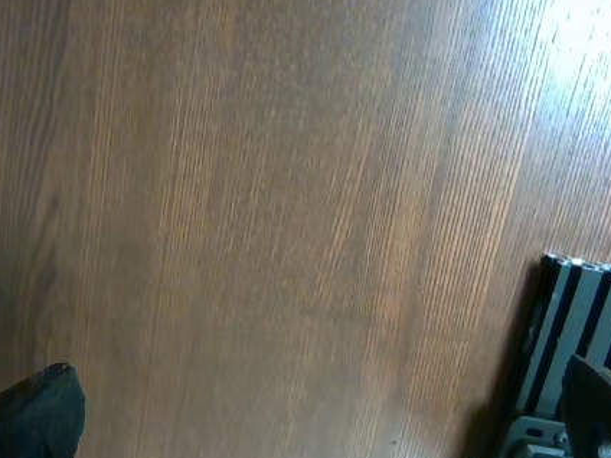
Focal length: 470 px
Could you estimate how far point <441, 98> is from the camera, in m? 0.284 m
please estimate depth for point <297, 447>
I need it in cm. 34.6 cm
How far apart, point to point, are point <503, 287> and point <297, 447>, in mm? 187 mm
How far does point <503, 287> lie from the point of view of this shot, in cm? 31.0 cm
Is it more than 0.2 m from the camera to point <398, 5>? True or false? True
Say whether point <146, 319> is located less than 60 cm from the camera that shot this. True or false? True
